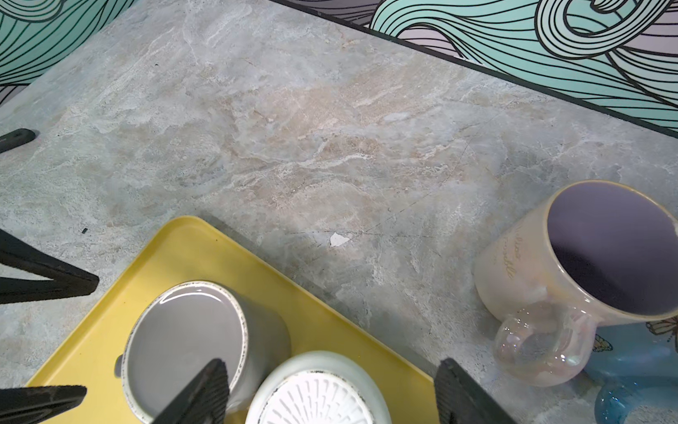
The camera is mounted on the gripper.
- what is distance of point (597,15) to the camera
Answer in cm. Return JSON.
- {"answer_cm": 34}
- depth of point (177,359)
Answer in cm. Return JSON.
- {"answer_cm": 16}
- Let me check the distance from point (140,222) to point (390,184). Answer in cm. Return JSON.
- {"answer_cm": 30}
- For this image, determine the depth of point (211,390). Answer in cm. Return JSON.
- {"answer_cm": 8}
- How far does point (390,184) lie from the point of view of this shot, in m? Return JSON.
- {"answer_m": 0.34}
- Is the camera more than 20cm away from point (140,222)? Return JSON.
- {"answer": true}
